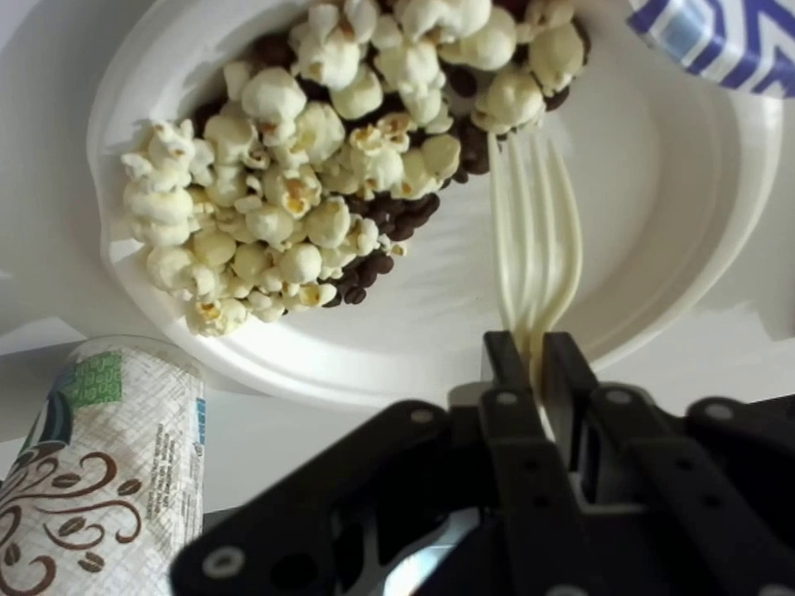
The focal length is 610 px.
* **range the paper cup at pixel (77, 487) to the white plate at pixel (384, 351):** 13.2 cm
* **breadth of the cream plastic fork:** 2.4 cm
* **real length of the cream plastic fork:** 5.9 cm
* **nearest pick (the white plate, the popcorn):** the popcorn
